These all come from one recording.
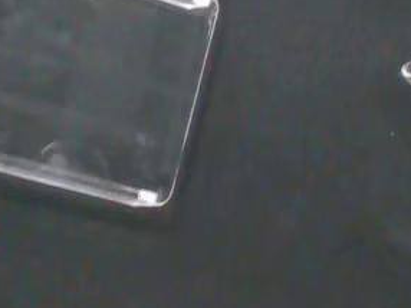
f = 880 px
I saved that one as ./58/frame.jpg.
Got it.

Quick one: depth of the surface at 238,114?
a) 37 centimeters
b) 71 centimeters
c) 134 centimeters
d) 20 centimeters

a

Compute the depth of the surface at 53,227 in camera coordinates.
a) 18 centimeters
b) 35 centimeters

b

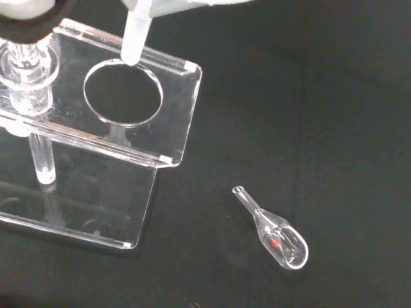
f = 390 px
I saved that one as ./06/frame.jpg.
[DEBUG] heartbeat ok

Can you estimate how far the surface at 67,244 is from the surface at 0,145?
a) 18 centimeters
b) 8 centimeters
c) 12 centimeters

c

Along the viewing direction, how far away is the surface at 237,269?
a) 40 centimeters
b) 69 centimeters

a

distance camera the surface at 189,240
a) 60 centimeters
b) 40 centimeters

b

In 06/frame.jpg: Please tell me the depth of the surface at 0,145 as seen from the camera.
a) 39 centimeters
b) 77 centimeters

a

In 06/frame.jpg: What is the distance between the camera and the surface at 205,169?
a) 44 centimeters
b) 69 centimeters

a

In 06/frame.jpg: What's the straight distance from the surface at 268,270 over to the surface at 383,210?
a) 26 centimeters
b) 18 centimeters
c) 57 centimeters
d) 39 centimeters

b

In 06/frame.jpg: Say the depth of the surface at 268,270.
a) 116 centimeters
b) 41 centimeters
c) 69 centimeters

b

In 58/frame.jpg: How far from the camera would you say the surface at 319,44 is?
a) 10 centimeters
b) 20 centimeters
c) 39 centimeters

c

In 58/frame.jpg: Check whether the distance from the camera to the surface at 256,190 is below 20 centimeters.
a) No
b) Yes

a

